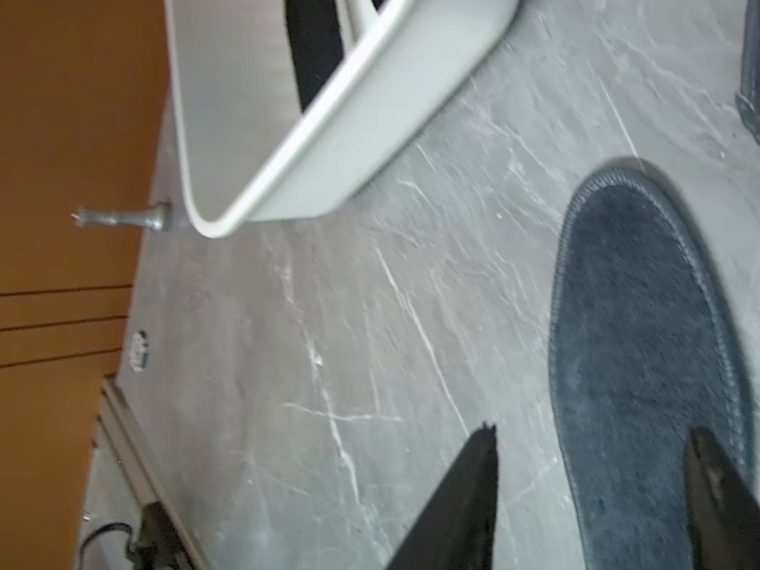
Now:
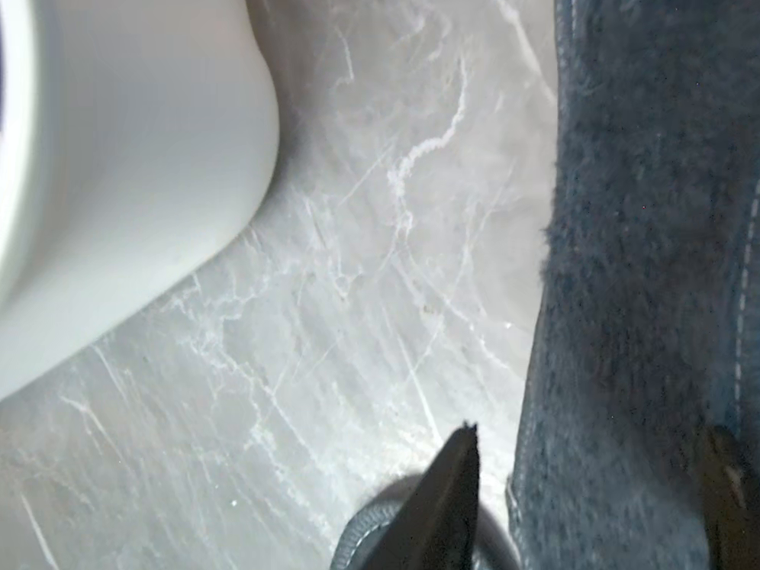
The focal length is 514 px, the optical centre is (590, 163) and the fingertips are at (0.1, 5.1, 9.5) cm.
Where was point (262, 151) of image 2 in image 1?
out of view
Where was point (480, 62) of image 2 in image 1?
out of view
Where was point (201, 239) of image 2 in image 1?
[484, 25]
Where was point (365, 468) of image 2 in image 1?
[579, 167]
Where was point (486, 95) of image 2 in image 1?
out of view
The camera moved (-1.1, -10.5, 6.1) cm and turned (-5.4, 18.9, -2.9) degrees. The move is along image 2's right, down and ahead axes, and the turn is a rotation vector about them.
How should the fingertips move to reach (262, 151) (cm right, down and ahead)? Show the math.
Match in image 1: out of view, so can't triangulate
Depth by eye: about 14.8 cm
Right of the camera = (x - centre x) * depth / focal length = (262 - 590) * 14.8 / 514 = -9.4 cm
Down from the camera = (y - centre y) * depth / focal length = (151 - 163) * 14.8 / 514 = -0.3 cm
Offset = (right, down, depth) - fingertips = (-9.4, -0.3, 14.8) - (0.1, 5.1, 9.5) = (-9.5, -5.4, 5.3) cm
Between the fingers? no
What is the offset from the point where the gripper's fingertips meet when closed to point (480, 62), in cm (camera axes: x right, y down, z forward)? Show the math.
Match in image 1: out of view, so can't triangulate
Depth by eye: about 14.7 cm
Right of the camera: about -3.1 cm
Down from the camera: about -2.7 cm
Offset = (right, down, depth) - fingertips = (-3.1, -2.7, 14.7) - (0.1, 5.1, 9.5) = (-3.2, -7.8, 5.2) cm
Between the fingers? no
